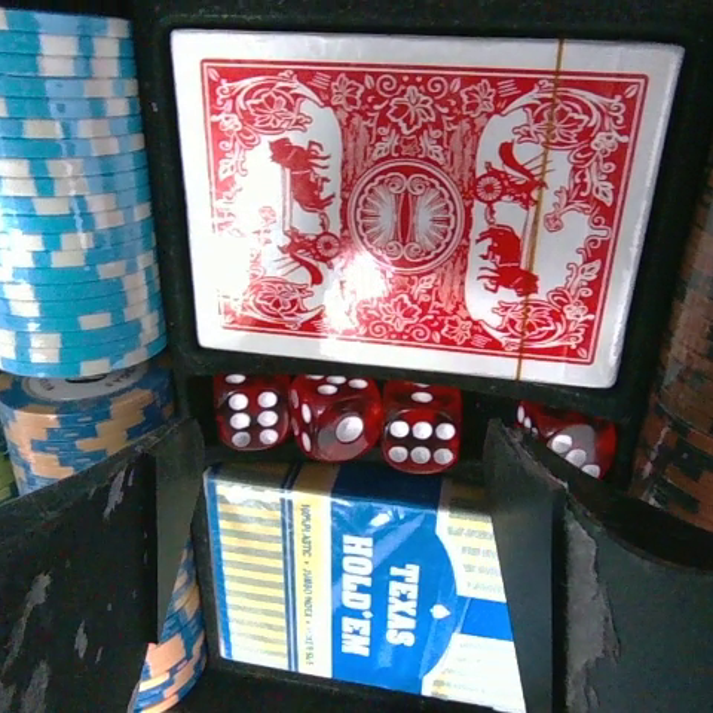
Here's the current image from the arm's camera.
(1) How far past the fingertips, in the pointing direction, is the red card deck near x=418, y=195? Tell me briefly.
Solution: About 20 millimeters, forward only.
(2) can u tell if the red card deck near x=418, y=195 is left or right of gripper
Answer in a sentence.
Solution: That's right.
